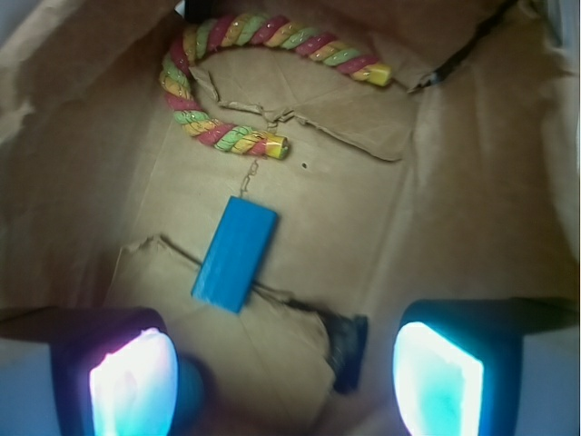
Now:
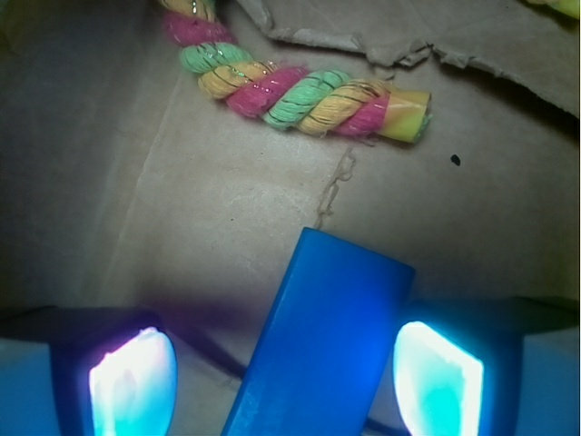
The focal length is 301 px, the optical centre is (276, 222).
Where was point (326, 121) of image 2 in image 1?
[241, 149]
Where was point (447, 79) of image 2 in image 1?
[302, 126]
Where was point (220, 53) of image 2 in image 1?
[193, 116]
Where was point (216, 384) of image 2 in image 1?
[192, 272]
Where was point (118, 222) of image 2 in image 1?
[140, 196]
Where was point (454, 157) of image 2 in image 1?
[303, 164]
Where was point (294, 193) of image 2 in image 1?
[229, 181]
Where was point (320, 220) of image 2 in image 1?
[241, 193]
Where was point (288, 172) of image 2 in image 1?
[226, 171]
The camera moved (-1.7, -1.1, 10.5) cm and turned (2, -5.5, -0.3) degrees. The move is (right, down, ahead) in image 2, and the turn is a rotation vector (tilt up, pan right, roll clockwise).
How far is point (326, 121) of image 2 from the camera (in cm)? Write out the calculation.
Same point in image 1: (241, 149)
Lens distortion: small
With the camera's turn undone = (241, 149) rotated by (-2, 5.5, 0.3) degrees = (271, 160)
Parallax in x = 271 − 326 = -55 px
Pixels from centre = 271 − 276 = -5 px
Depth = (focal length × move right − pixels from centre × move ahead) / parallax = (301 × (-1.7) − (-5) × 10.5) / (-55) = (-511.7 − (-52.5)) / (-55) = -459.2 / (-55) = 8.3 cm
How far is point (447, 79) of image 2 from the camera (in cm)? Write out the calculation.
Same point in image 1: (302, 126)
Lens distortion: too large to triangulate
Estimated depth ≈ 8.9 cm
